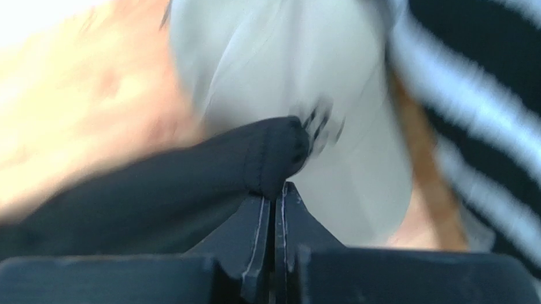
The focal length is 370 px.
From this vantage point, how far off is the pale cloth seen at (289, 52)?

About 28.4 cm.

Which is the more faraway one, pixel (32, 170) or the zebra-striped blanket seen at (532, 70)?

Pixel (32, 170).

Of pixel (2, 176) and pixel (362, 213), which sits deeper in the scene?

Pixel (2, 176).

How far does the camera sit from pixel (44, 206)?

About 34.1 cm.

